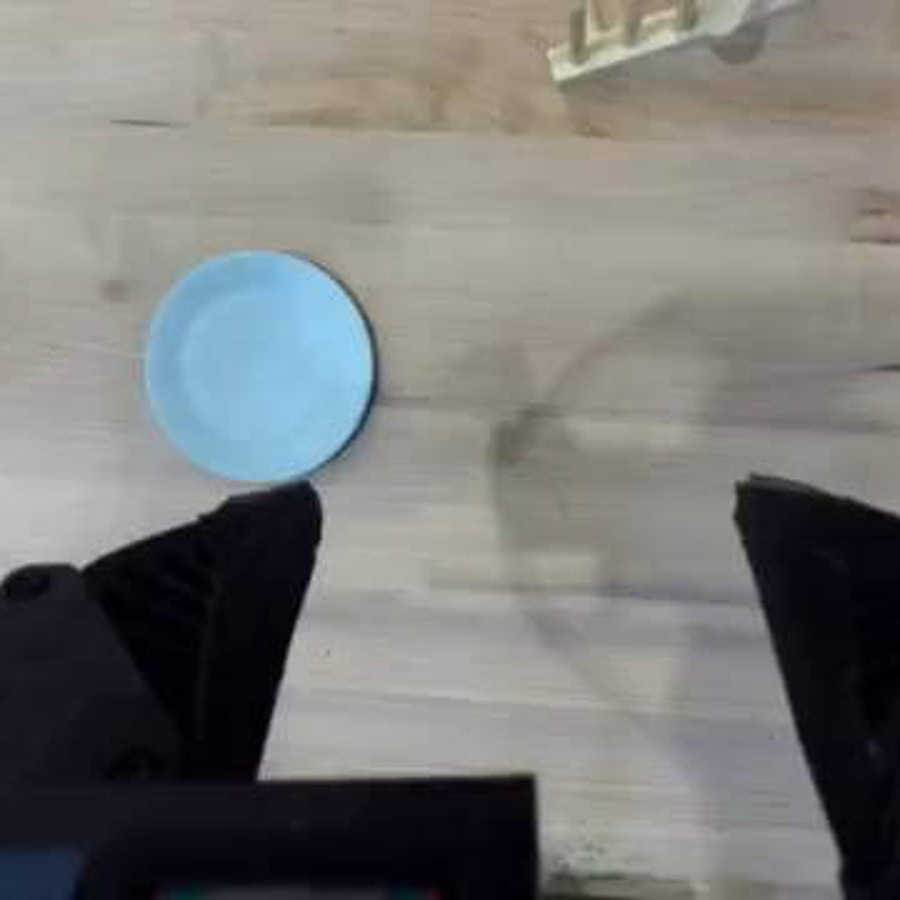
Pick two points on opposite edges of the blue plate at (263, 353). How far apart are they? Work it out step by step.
Real size ≈ 11.6 cm
Edge pixels: (146, 367), (373, 367)
Size in pixels = 373 − 146 = 227 px
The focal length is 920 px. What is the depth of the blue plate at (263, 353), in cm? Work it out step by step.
Distance from the camera = focal length × real size ÷ size in pixels = 920 × 11.6 ÷ 227 = 47.0 cm
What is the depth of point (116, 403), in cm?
46.6
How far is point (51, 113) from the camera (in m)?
0.46
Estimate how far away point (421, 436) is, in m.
0.46
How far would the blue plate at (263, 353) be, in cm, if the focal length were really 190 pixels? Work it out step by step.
Distance from the camera = focal length × real size ÷ size in pixels = 190 × 11.6 ÷ 227 = 9.7 cm
